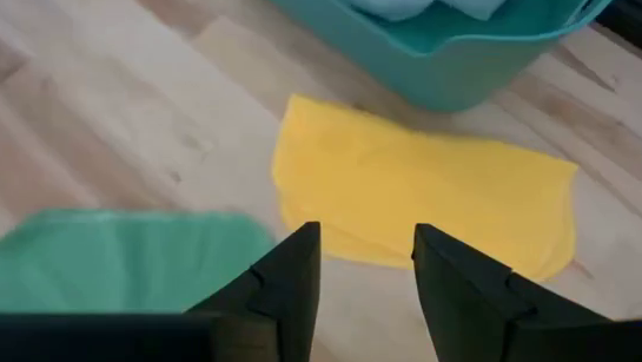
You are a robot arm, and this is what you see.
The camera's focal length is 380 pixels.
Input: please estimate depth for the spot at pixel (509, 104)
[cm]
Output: 29.2 centimetres
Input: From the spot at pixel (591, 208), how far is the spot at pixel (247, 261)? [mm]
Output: 251 millimetres
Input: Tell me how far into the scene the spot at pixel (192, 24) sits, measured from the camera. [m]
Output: 0.311 metres
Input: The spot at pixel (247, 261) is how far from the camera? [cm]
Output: 26.1 centimetres
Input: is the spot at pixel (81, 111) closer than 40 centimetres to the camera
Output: yes
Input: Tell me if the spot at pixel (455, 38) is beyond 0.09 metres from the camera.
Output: yes
